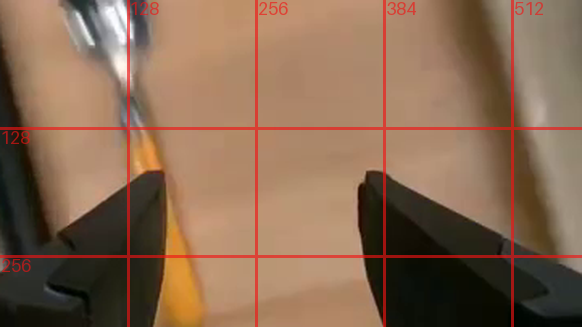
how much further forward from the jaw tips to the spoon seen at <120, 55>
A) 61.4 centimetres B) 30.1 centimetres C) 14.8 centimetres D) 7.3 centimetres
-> C
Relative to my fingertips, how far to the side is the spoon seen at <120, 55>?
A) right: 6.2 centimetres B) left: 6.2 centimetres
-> B
